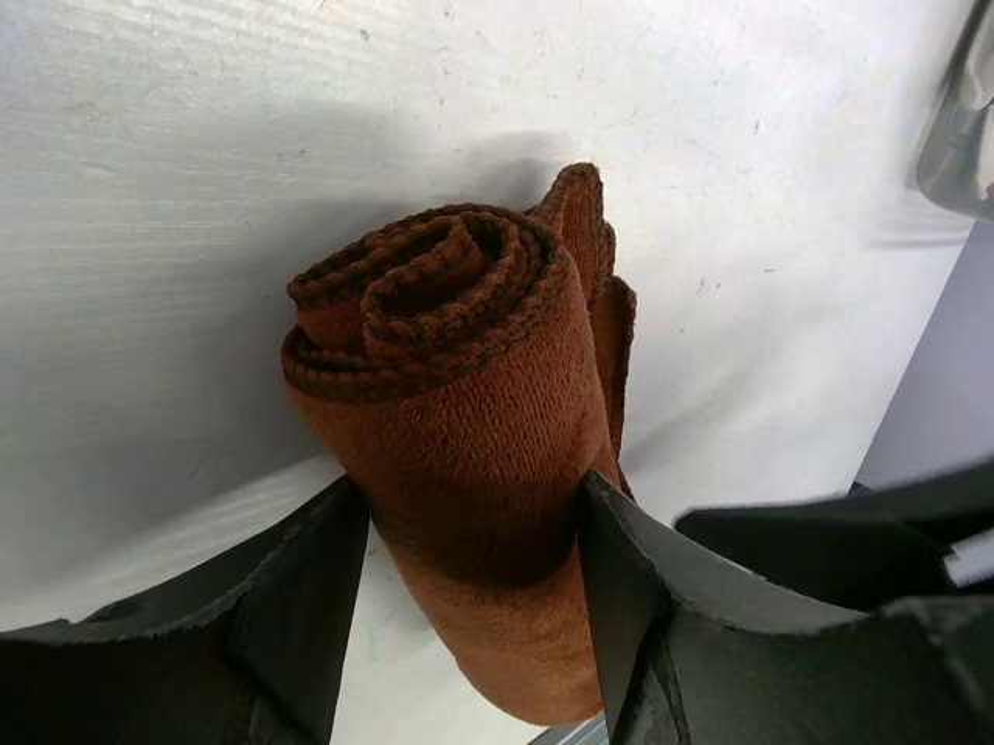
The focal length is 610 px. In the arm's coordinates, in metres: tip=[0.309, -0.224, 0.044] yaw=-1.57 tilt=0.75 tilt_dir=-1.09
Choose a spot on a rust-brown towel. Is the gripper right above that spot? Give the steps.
Rust-brown towel: pixel (460, 340)
Spot straight below the gripper: (473, 477)
Gap right in the image ≈ -0.016 m
Gap up in the image ≈ 0.049 m
Image right, in the arm's axes = (cos(yaw), sin(yaw)) = (cos(-1.57), sin(-1.57)) = (0.001, -1.000)
Image up, in the arm's axes = (-sin(yaw), cos(yaw)) = (1.000, 0.001)
Move = gap right × image right + gap up × image up = -0.016 × (0.001, -1.000) + 0.049 × (1.000, 0.001) = (0.049, 0.016) m
Goal = tip + move = (0.309, -0.224) + (0.049, 0.016) = (0.358, -0.208) m
Distance to move = √(0.049² + 0.016²) = 0.052 m
Lined up (within 0.02 m)? 0.052 ≥ 0.02, so no
